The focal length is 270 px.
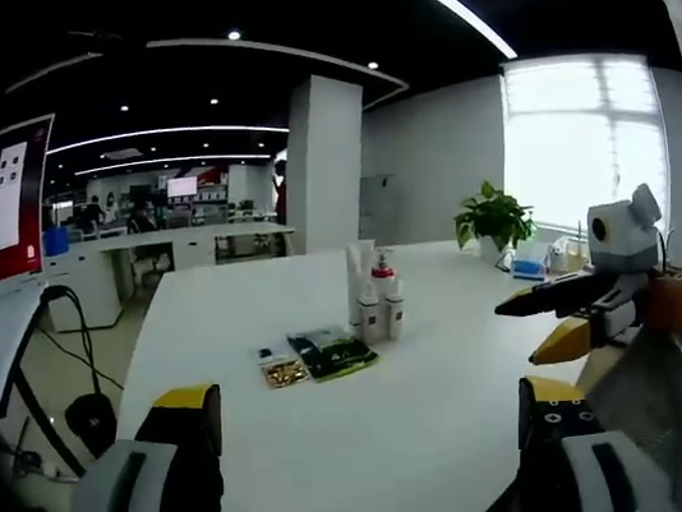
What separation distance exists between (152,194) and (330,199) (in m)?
3.471

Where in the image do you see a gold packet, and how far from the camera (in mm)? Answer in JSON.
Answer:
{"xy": [284, 373], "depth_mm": 372}

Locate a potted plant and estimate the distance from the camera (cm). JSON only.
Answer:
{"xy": [494, 216], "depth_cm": 104.8}

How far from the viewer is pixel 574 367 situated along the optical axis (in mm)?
303

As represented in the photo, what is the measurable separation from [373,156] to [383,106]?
0.792 m

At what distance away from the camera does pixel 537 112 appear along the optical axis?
1788 mm

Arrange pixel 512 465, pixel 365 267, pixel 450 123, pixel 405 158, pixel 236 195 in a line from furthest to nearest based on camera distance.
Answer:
pixel 236 195 > pixel 405 158 > pixel 450 123 > pixel 365 267 > pixel 512 465

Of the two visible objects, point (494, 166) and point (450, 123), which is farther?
point (450, 123)

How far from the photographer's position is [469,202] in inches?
48.67

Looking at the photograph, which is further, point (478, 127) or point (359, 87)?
point (359, 87)

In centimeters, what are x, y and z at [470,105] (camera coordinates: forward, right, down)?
(238.2, 138.2, -167.8)

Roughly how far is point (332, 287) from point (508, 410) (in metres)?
0.588

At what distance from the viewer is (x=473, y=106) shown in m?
2.358

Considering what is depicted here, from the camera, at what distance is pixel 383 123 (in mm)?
3519

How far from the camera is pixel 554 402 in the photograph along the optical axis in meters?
0.064

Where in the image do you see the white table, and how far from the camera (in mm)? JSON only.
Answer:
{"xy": [431, 450], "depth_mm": 221}

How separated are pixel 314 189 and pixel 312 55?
1529 mm

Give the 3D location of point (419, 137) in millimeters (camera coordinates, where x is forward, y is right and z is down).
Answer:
(3028, 949, -1486)

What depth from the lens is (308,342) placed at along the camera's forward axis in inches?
18.11

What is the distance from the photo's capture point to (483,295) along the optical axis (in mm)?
698
